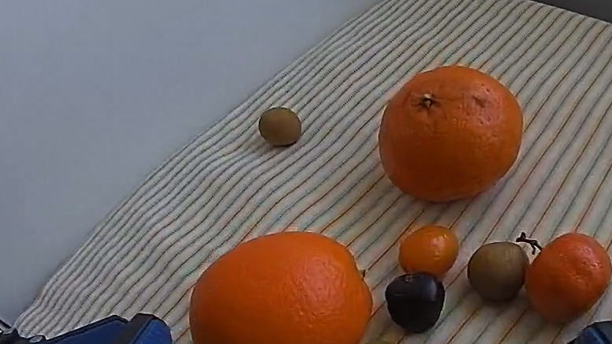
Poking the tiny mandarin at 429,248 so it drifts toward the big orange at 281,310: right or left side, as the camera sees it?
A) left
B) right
B

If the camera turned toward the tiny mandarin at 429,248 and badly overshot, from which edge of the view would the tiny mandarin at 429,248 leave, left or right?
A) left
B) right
A

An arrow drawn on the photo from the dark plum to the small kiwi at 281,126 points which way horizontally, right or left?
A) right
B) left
B

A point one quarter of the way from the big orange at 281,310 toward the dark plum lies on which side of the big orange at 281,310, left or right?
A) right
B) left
A

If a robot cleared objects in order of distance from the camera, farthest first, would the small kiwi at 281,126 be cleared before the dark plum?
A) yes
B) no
A

